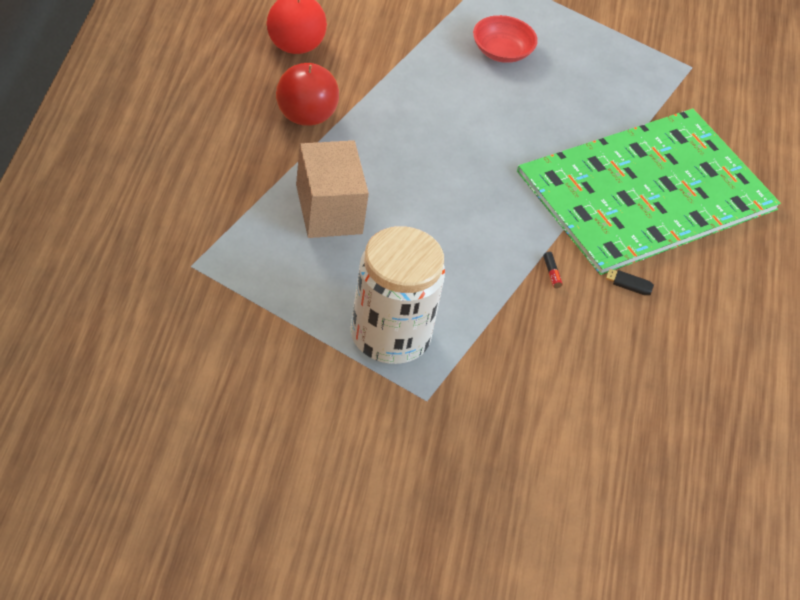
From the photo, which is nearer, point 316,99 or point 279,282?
point 279,282

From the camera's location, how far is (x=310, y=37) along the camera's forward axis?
69.90 inches

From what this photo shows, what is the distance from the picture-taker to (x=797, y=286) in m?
1.66

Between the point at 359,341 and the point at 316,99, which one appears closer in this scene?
the point at 359,341

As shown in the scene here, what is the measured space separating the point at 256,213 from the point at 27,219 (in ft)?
0.79

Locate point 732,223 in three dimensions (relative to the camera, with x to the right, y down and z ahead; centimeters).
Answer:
(37.3, -8.6, 170.9)

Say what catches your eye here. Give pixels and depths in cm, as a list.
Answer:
- book [647,190]: 171.7 cm
- battery [552,269]: 162.3 cm

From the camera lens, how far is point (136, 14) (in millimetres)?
1826

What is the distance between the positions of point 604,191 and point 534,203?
0.08m

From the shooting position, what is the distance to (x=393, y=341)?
149.3cm

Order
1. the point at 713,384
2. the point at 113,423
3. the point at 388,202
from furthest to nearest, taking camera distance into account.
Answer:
1. the point at 388,202
2. the point at 713,384
3. the point at 113,423

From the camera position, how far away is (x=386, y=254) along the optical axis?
1.45 meters

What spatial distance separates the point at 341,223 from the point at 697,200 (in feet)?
1.35

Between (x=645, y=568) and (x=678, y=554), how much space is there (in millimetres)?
37

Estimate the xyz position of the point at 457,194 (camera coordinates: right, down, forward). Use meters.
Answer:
(0.064, -0.117, 1.693)

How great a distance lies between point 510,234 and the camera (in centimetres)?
166.3

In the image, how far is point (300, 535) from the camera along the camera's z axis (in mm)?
1387

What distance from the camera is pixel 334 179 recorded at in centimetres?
159.5
